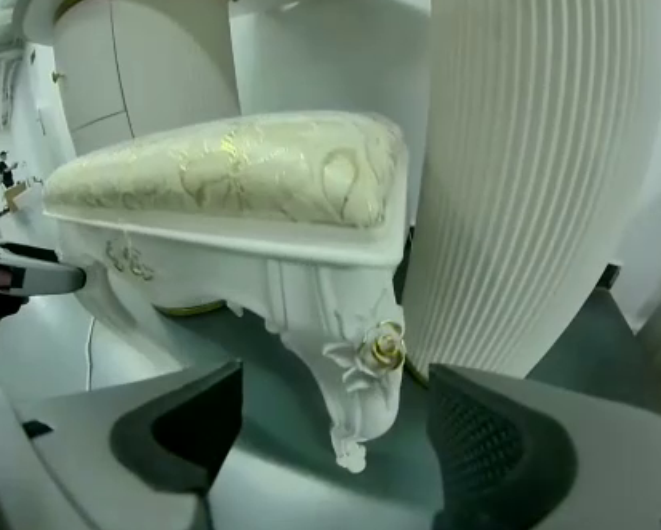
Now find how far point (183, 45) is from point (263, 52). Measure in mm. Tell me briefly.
The direct distance between point (263, 52) and point (183, 45) works out to 370mm.
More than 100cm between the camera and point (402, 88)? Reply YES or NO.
NO
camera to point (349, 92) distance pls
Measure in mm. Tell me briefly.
The z-distance from the camera to point (349, 92) is 552mm.
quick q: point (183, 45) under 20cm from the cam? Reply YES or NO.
NO
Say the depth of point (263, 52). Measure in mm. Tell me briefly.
Point (263, 52) lies at roughly 544mm from the camera.
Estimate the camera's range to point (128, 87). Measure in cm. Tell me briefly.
Point (128, 87) lies at roughly 26.2cm from the camera.
